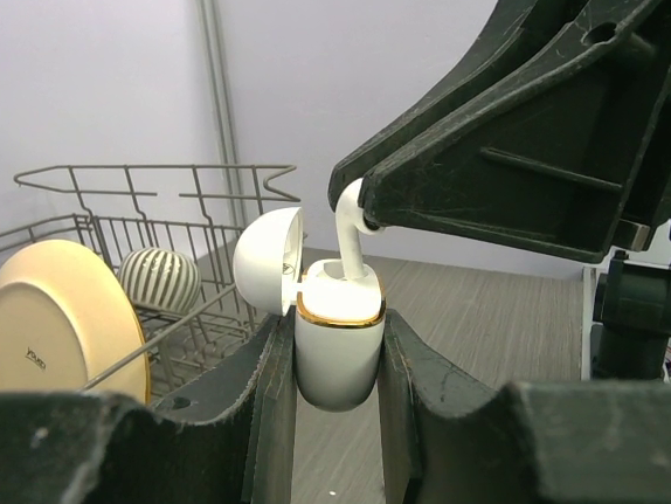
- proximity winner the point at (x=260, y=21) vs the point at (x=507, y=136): The point at (x=507, y=136).
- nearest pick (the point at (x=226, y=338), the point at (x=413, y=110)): The point at (x=413, y=110).
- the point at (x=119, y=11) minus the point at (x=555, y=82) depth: 641 mm.
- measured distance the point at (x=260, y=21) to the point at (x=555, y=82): 875 mm.
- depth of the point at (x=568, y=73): 121 mm.
